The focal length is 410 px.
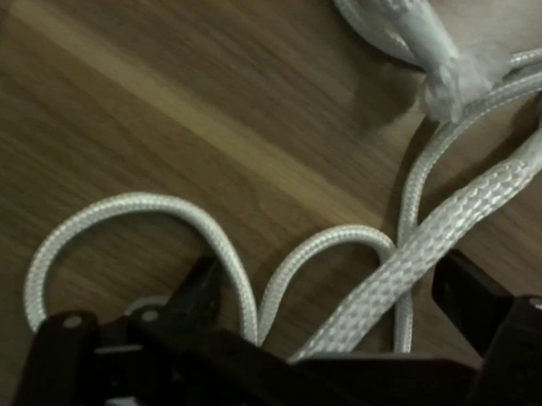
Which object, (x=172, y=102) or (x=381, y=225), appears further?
(x=381, y=225)

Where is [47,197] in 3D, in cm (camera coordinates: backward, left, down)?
(-13.9, 7.7, -0.2)

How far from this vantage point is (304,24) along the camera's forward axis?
14.7cm

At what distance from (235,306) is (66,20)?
116 mm

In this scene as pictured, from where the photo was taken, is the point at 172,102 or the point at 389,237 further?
the point at 389,237

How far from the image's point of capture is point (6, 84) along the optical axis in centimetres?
13.0

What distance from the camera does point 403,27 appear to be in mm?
134

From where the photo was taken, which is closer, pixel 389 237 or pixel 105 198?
pixel 105 198

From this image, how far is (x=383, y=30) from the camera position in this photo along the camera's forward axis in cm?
14.8

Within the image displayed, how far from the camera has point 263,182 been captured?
0.504 ft

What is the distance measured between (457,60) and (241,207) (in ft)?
0.284

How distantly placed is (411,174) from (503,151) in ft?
0.133

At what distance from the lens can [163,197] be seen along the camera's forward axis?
146mm

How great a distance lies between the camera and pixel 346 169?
6.28 inches

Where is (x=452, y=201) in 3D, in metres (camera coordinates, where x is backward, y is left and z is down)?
(-0.159, -0.067, -0.001)

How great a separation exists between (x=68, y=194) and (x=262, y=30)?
0.290ft

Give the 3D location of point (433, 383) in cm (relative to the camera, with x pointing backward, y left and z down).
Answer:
(-9.0, -3.4, 3.8)

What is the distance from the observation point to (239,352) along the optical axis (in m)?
0.088

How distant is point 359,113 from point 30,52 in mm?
115

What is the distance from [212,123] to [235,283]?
0.060m

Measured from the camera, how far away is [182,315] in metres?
0.109
